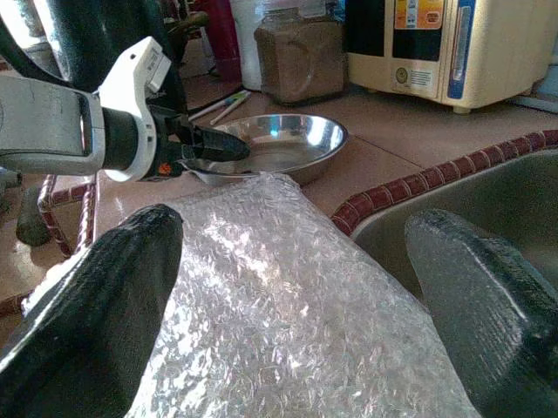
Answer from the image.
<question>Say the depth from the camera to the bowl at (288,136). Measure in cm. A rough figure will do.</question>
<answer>The depth is 40 cm.</answer>
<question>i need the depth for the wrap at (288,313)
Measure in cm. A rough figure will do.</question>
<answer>Its depth is about 15 cm.</answer>
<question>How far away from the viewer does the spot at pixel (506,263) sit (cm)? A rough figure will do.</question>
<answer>Its depth is about 7 cm.</answer>
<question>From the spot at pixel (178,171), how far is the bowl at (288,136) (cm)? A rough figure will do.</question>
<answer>Estimated: 15 cm.</answer>
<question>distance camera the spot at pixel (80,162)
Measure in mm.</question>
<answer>Roughly 226 mm.</answer>
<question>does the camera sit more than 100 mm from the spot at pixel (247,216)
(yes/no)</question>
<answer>yes</answer>
